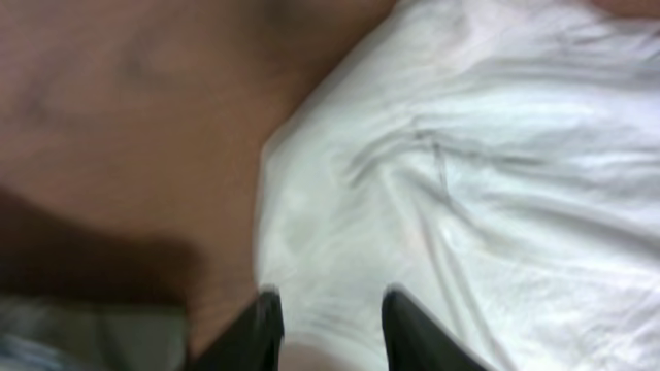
Operator: How far must the end effector move forward until its tips are level with the cloth at (461,176)?
Robot: ~14.8 centimetres
Operator: Tell me if the cloth at (461,176) is further right than the fingers. Write 1 for yes and 0 for no.
Robot: 1
